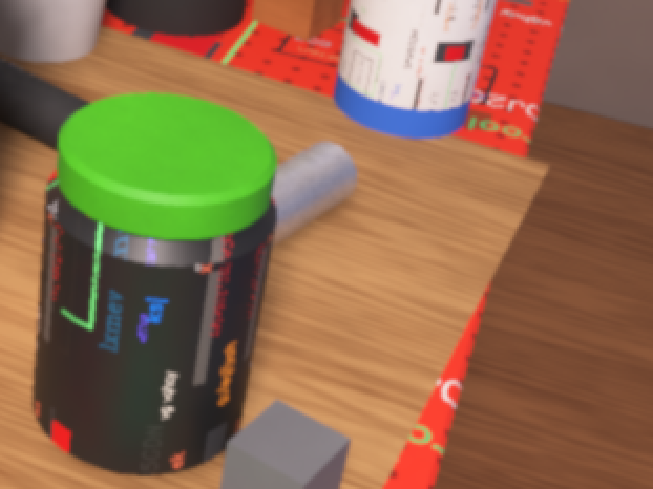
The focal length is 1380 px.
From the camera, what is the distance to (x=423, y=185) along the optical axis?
61.4 cm

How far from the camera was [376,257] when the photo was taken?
1.833 feet

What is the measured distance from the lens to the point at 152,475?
42.3 cm

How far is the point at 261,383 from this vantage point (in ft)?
1.570

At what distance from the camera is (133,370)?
0.399m

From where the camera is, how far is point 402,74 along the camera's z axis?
633mm

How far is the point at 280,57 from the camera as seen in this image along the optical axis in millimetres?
701

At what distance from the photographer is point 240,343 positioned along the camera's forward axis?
41.3 centimetres
